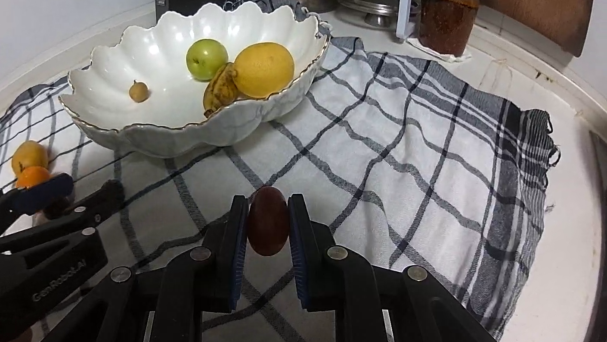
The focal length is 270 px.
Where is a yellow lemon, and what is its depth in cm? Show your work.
Position in the image: (264, 66)
Opposite edges: (235, 70), (294, 70)
Size in pixels = 294 - 235 = 59 px
True size: about 5.4 cm
Distance = focal length * true size / size in pixels = 270 * 5.4 / 59 = 24.7 cm
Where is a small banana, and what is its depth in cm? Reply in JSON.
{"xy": [221, 92], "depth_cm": 23.3}
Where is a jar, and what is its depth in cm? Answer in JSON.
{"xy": [450, 2], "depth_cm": 29.1}
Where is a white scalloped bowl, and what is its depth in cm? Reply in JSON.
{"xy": [178, 107], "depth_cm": 27.2}
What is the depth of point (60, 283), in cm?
7.2
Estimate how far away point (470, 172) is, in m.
0.181
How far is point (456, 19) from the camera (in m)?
0.301
